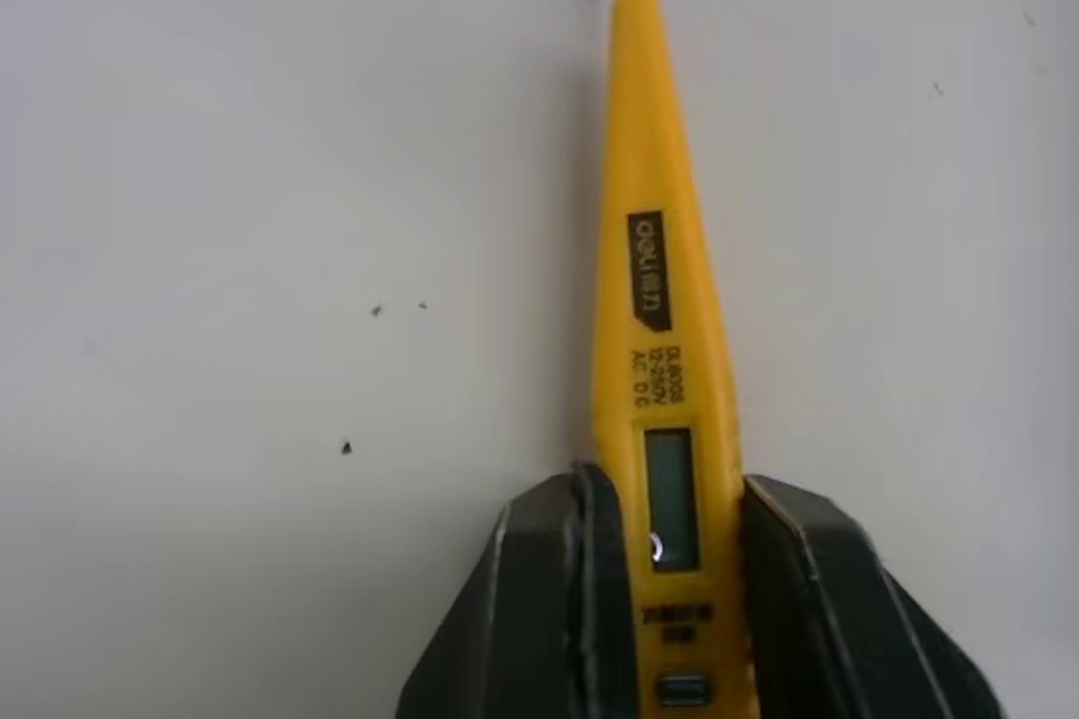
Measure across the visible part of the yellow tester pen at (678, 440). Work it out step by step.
Real span ≈ 1.7 cm
Opposite edges: (599, 448), (738, 435)
Span in pixels = sqrt((738 - 599)^2 + (448 - 435)^2) = 140 px
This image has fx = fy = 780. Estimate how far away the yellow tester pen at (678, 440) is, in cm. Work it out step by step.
Depth = focal length * real span / span in pixels = 780 * 1.7 / 140 = 9.5 cm
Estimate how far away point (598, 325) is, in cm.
9.6
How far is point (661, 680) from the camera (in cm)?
9.1
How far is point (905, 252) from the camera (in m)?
0.097
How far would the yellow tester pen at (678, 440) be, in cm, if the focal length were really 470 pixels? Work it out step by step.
Depth = focal length * real span / span in pixels = 470 * 1.7 / 140 = 5.7 cm
